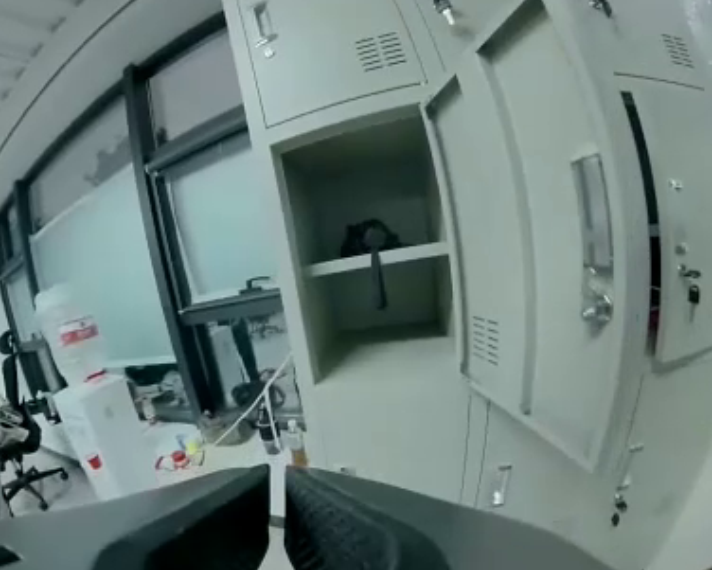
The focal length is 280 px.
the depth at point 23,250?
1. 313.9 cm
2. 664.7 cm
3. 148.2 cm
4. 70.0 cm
3
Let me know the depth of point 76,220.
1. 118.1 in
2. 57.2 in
2
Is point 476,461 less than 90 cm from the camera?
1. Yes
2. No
1
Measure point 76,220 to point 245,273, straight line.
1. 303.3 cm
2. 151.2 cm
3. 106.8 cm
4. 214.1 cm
2
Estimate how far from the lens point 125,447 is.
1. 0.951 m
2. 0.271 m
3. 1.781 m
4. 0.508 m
1
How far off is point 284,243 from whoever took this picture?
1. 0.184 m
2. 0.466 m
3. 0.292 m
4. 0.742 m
2
